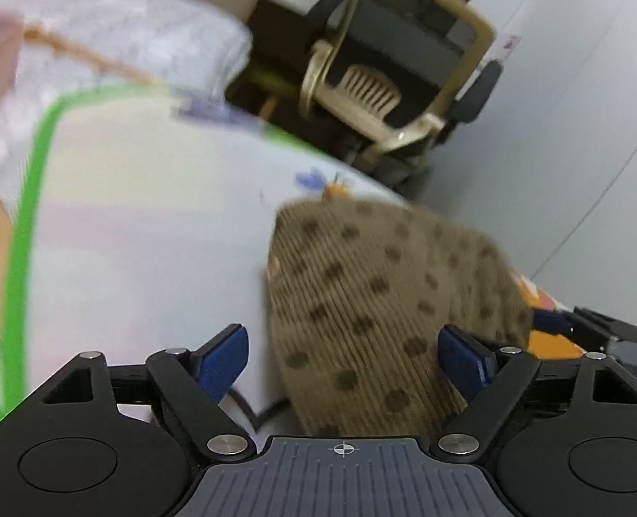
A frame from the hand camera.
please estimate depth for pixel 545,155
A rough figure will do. 105 cm.
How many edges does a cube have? 12 edges
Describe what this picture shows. A two-jawed gripper reaches towards a piece of spotted, ribbed fabric on a pale printed mat, with a chair in the background.
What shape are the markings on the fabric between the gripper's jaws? Round dots
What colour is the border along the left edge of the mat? Bright green
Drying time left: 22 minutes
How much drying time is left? 22 minutes
